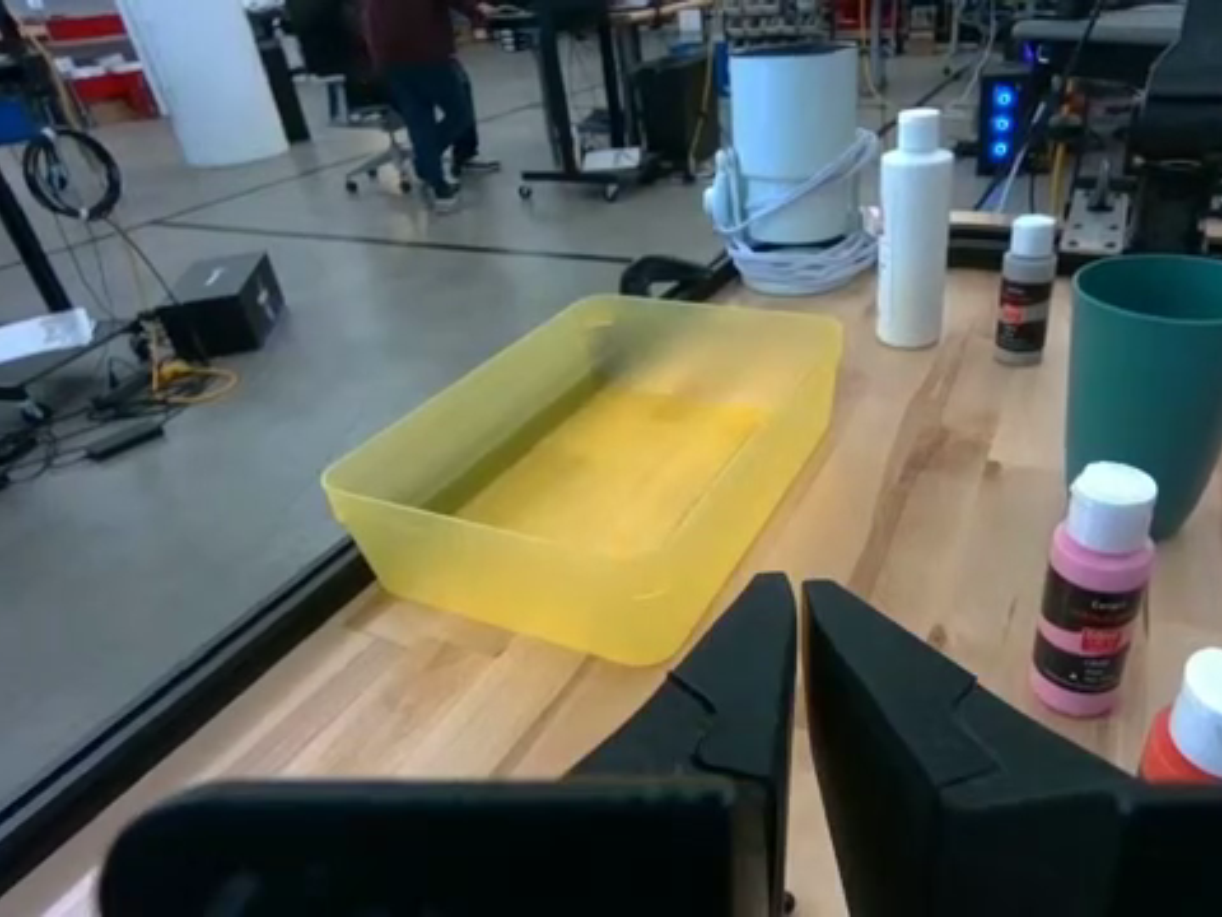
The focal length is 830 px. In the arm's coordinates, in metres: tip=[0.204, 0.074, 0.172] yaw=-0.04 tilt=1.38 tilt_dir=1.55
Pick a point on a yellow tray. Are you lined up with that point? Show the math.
Yellow tray: pixel (556, 505)
Spot straight below the gripper: below the picture
Gap right in the picture ~ -0.118 m
Gap up in the picture ~ 0.307 m
Picture right, in the arm's axes = (cos(yaw), sin(yaw)) = (cos(-0.04), sin(-0.04)) = (0.999, -0.040)
Picture up, in the arm's axes = (-sin(yaw), cos(yaw)) = (0.040, 0.999)
Move = gap right * picture right + gap up * picture up = -0.118 * (0.999, -0.040) + 0.307 * (0.040, 0.999) = (-0.106, 0.311) m
New position = tip + move = (0.204, 0.074) + (-0.106, 0.311) = (0.098, 0.385) m
Length of the move = sqrt((-0.106)**2 + 0.311**2) = 0.329 m
Lined up (within 0.02 m)? 0.329 >= 0.02, so no
